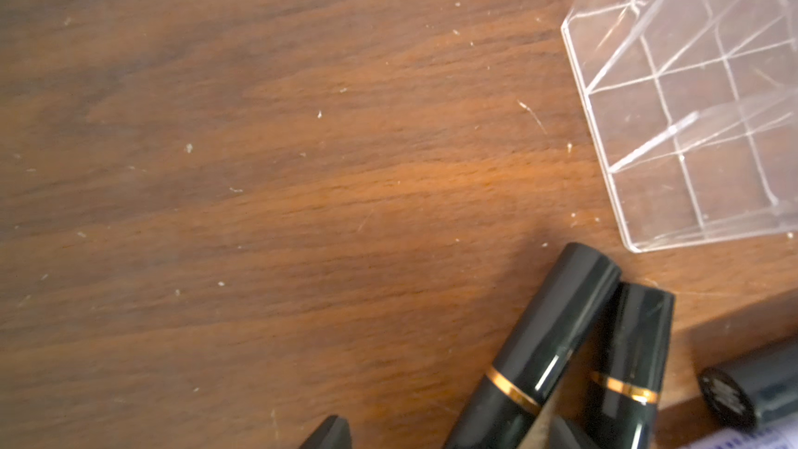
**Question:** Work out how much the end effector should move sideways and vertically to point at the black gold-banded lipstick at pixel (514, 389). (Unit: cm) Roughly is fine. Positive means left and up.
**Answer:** (-2, +1)

